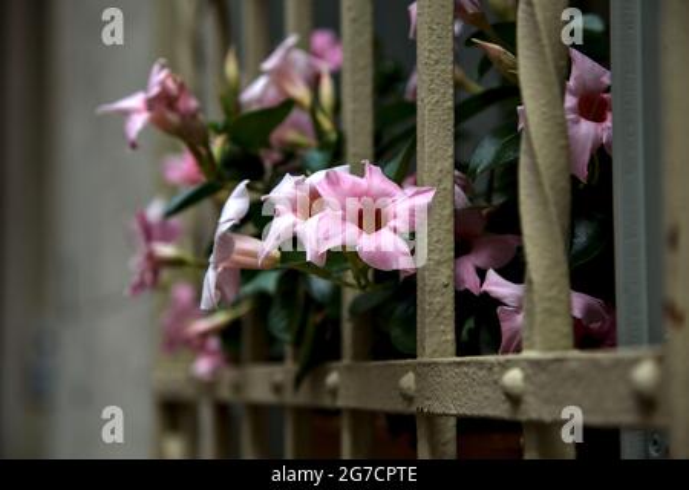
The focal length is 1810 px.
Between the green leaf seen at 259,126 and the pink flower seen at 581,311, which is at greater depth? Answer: the green leaf
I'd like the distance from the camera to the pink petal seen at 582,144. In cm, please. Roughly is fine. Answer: The pink petal seen at 582,144 sits about 102 cm away.
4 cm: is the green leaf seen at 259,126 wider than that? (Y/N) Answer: N
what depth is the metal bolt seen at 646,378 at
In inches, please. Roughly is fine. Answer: 34 in, roughly.
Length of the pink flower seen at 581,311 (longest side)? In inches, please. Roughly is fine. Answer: I'd guess 3 in.
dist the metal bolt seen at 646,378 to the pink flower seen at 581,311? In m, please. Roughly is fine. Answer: approx 0.18 m
